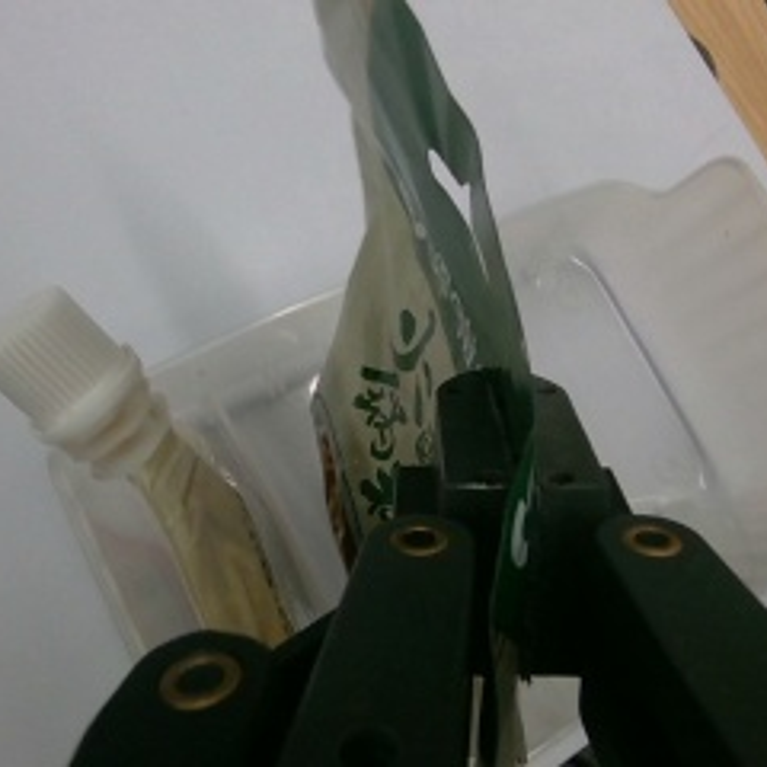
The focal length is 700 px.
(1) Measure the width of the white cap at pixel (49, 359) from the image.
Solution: 1.7 centimeters
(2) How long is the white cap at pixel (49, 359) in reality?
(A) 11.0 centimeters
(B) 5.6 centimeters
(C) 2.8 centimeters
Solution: (C)
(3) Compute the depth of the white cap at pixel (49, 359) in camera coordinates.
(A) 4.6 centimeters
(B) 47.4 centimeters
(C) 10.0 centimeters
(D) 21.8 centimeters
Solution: (C)
